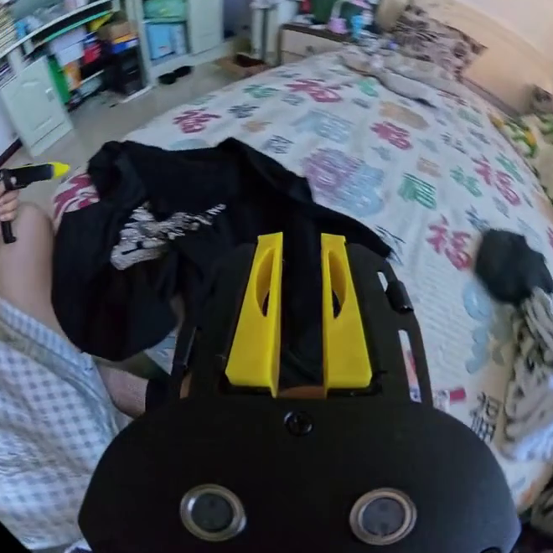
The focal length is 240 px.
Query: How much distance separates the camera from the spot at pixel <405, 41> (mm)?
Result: 916 mm.
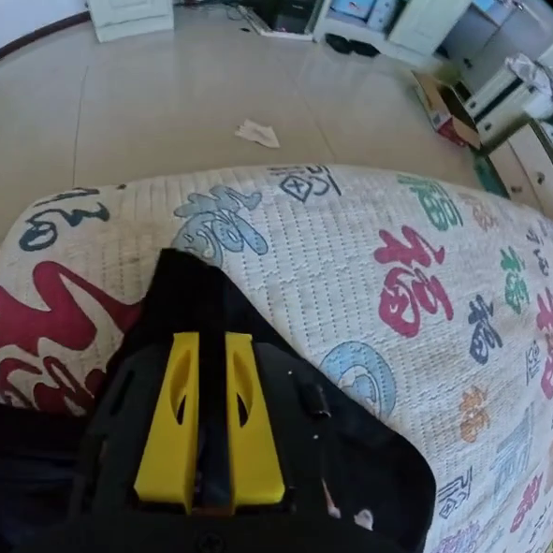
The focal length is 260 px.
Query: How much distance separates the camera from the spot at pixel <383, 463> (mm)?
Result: 206 mm.
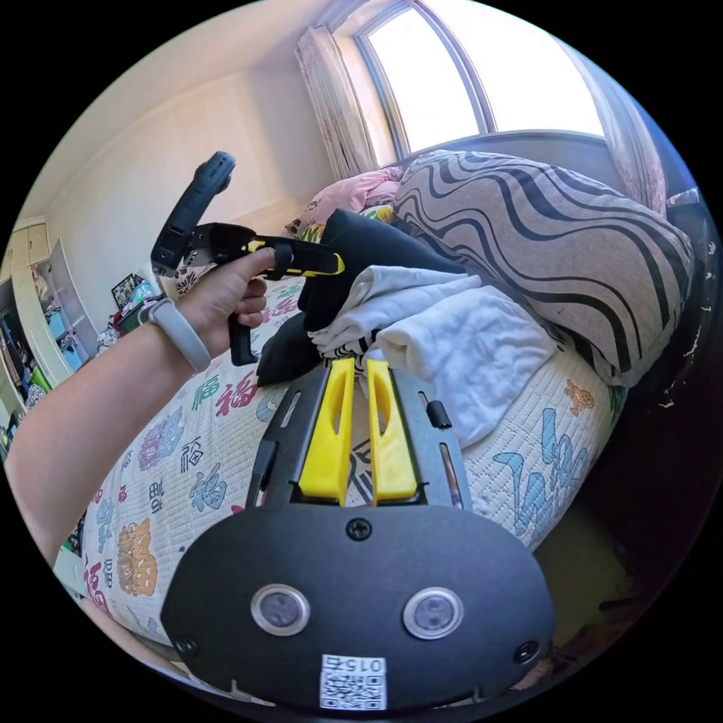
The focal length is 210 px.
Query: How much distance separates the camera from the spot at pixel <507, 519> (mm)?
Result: 166 mm.
